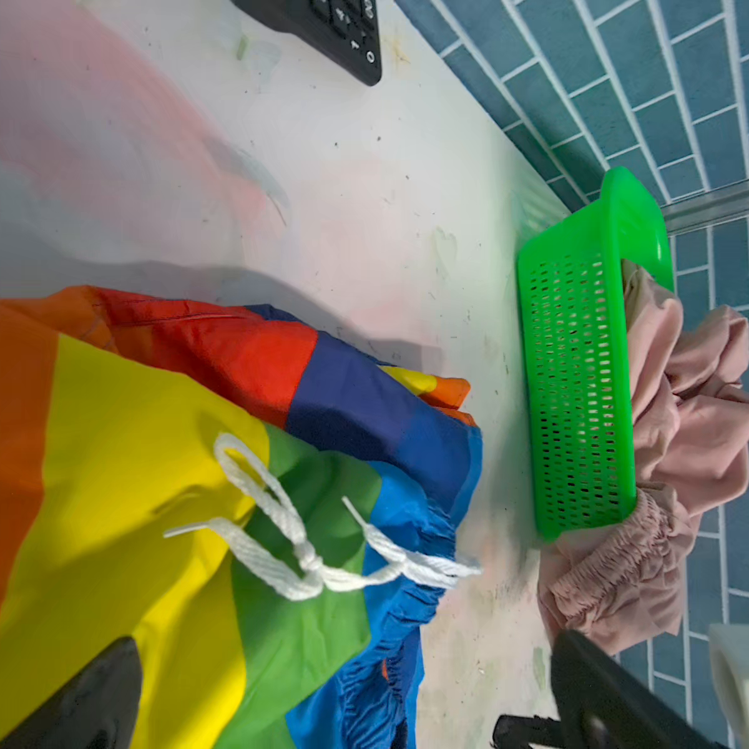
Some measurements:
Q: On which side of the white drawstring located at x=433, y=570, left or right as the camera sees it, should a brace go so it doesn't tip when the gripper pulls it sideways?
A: Left.
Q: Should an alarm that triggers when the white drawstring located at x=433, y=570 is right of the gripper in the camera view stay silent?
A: No.
